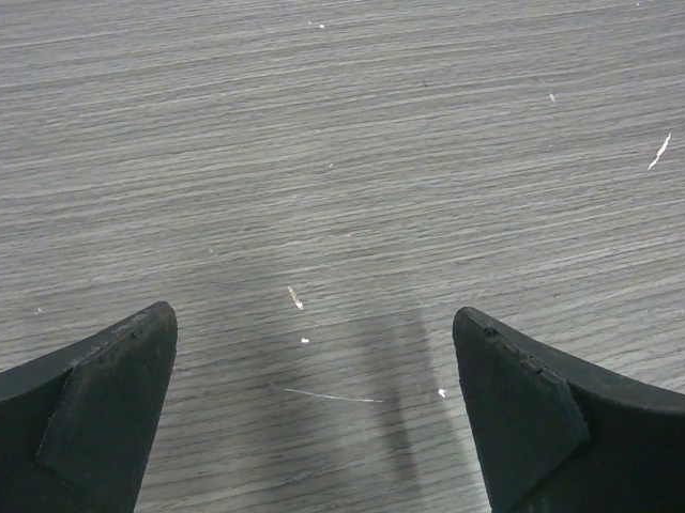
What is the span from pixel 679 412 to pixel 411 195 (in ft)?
0.49

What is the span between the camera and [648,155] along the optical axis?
0.22 metres

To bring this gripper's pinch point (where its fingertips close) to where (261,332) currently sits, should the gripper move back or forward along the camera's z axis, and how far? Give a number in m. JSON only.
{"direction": "forward", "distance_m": 0.029}

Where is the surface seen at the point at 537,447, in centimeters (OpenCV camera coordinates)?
(3.9, 3.8, 9.3)

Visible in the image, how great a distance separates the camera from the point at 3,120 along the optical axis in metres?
0.20

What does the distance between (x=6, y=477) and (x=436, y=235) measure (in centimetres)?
16.6

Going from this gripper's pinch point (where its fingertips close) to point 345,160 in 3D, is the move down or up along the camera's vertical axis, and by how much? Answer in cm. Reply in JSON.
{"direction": "up", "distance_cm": 6.2}

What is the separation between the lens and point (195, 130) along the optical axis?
209 mm

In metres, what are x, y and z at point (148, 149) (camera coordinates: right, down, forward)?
(-0.087, -0.048, 0.204)

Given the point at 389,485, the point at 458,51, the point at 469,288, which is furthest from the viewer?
the point at 458,51

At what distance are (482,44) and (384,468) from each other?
0.21 meters

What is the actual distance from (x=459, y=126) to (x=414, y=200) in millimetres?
46

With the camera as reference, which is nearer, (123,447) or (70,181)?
(123,447)

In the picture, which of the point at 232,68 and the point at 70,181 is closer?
the point at 70,181

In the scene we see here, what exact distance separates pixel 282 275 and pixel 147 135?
9.2 centimetres

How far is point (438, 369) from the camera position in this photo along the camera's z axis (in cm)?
17.9

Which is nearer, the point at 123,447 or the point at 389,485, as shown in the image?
the point at 123,447

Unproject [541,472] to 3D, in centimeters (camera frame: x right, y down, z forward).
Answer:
(3.9, 4.3, 9.2)

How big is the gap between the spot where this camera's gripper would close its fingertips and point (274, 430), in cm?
5.0

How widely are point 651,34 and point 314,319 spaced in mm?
236

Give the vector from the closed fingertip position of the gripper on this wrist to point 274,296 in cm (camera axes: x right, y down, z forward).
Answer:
(-1.8, -0.3, 3.5)

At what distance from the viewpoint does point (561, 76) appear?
0.24 meters

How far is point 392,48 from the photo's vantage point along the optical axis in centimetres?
23.5

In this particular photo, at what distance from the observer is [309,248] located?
0.19m

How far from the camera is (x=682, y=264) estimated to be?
203 mm

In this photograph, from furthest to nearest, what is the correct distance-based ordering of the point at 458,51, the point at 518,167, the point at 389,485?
the point at 458,51
the point at 518,167
the point at 389,485

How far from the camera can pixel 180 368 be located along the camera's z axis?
0.561ft
